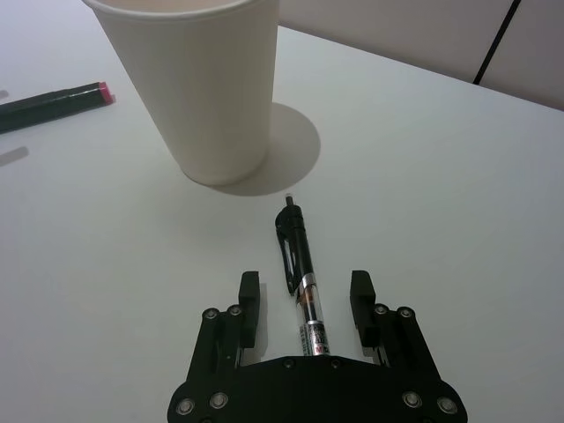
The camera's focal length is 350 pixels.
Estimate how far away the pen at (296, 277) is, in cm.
18.8
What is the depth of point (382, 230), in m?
0.20
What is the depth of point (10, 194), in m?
0.22
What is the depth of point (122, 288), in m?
0.18
